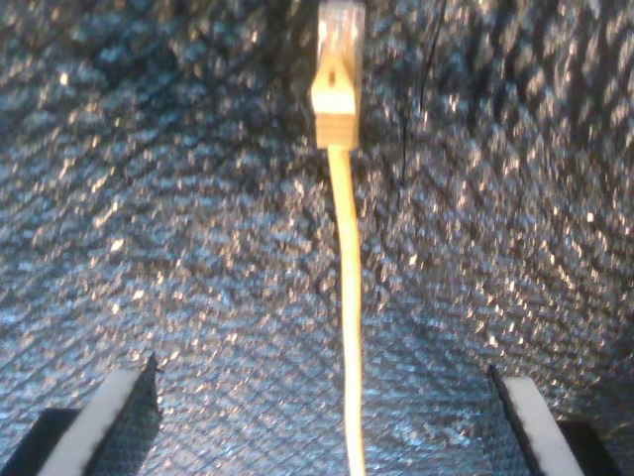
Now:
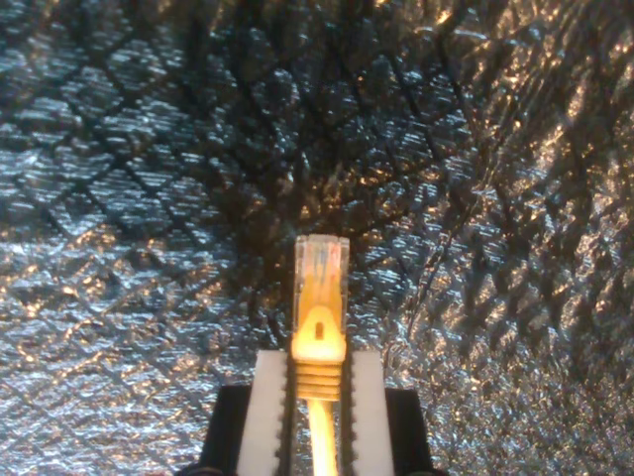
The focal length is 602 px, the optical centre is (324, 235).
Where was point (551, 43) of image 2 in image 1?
out of view
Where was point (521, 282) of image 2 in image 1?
[518, 46]
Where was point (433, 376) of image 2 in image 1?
[448, 149]
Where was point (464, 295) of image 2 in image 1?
[466, 62]
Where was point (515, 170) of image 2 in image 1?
out of view
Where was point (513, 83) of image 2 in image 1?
out of view
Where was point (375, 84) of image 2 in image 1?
out of view
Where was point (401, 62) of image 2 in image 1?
out of view
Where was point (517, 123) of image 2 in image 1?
out of view
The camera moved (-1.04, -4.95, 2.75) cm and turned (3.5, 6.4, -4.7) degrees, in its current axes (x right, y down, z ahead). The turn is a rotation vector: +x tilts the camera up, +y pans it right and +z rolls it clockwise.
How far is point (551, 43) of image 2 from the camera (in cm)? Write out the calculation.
Match in image 1: out of view, so can't triangulate
Estimated depth ≈ 12.2 cm
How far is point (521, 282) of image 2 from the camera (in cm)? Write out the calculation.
Match in image 1: (518, 46)
Lens distortion: small
Corrected for the turn = (518, 46) rotated by (-3.5, -6.4, 4.7) degrees = (456, 104)
Shift in y = 104 - 282 = -178 px
Pixels from centre = 104 - 235 = -131 px
Depth = (focal length · move down - pixels from centre · move ahead) / shift = (602 · (-4.95) - (-131) · 2.75) / (-178) = (-2979.9 - (-360.25)) / (-178) = -2619.65 / (-178) = 14.7 cm
